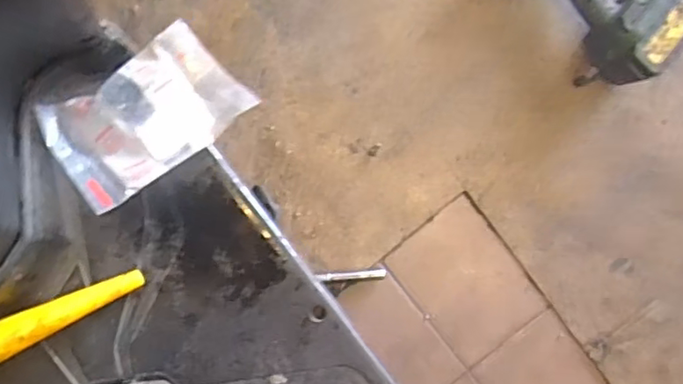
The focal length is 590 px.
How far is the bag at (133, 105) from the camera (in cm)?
43.5
